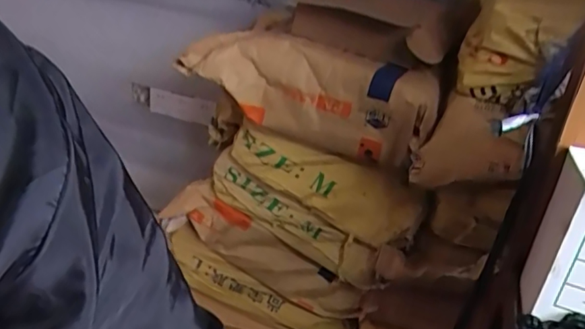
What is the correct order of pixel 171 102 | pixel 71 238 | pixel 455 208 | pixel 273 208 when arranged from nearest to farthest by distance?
pixel 71 238 → pixel 455 208 → pixel 273 208 → pixel 171 102

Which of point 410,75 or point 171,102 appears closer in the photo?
point 410,75

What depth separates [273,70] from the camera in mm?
1029

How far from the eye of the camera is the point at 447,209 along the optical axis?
1007 millimetres

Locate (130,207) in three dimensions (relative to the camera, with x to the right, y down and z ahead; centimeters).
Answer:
(-8.6, 2.3, 26.6)

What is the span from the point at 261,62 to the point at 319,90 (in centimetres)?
14.0

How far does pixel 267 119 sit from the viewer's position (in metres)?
1.081

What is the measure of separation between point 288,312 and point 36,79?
47.45 inches

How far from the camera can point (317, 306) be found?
1281 mm

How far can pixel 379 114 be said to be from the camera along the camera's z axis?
965 millimetres

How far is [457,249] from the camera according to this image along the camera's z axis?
1.066m

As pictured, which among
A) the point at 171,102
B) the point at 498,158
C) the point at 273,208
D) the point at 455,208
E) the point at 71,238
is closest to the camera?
the point at 71,238

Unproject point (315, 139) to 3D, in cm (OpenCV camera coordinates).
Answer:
(4.7, -5.3, 105.6)

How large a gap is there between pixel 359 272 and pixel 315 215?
15.8 cm

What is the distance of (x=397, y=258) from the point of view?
1013 mm

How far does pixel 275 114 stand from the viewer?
106.0 cm

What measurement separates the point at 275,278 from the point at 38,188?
1.141 metres

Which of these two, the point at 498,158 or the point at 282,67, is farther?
the point at 282,67

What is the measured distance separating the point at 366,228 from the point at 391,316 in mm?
279

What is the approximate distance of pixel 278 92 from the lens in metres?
1.027

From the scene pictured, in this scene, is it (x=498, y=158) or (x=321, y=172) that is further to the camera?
(x=321, y=172)

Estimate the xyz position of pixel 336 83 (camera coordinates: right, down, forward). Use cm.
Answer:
(8.7, -15.8, 98.8)

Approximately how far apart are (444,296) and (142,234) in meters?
0.943
